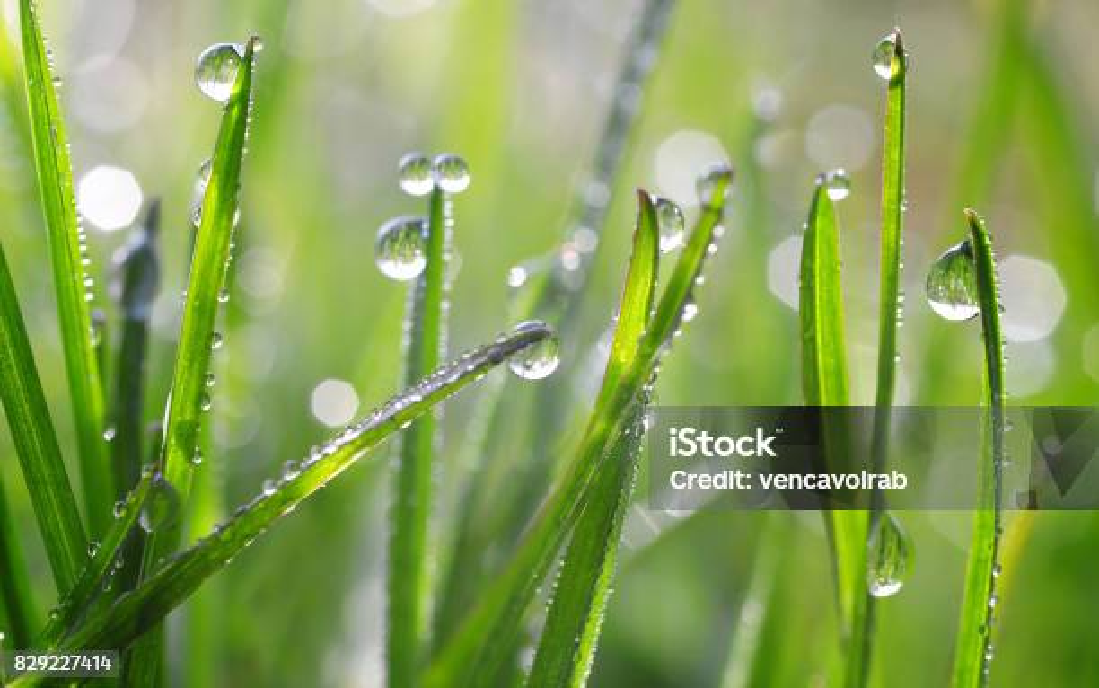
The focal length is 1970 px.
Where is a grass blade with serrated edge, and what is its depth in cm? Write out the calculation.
Location: (288, 496)
Edge pixels: (18, 685), (541, 324)
Size in the image = √((541 - 18)² + (685 - 324)²) = 635 px
Physical size ≈ 2.9 cm
Depth = focal length · physical size / size in the image = 1970 · 2.9 / 635 = 9.0 cm
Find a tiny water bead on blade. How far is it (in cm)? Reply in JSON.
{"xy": [887, 557], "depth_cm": 10.3}
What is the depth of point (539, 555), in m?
0.096
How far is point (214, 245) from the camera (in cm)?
9.5
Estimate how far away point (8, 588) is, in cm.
10.0
